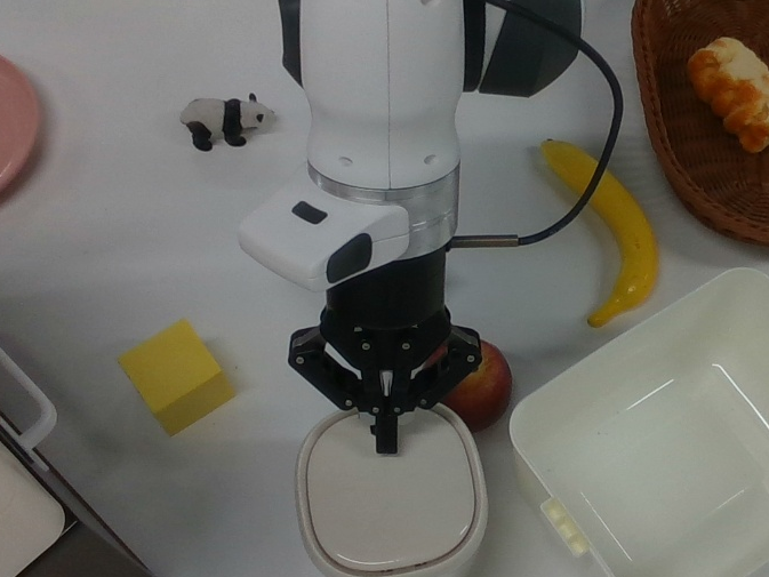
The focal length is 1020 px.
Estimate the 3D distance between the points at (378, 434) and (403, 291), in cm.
14.1
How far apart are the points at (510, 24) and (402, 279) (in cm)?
16.0
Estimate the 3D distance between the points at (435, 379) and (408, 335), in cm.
4.3
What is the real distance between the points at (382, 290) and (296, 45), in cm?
14.6
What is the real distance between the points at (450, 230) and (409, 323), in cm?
6.4
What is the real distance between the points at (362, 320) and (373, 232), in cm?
7.8
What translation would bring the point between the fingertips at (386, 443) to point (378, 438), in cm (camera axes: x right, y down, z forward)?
-0.4, -0.6, -1.9
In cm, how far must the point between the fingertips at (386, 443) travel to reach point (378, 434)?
2.3
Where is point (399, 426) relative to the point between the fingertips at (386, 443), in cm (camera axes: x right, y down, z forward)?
1.0, -1.4, -1.9
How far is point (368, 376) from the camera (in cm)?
66.0
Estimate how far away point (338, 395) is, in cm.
67.4
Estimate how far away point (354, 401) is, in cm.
67.9
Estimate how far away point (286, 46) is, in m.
0.577
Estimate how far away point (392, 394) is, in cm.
67.7
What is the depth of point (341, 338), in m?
0.647
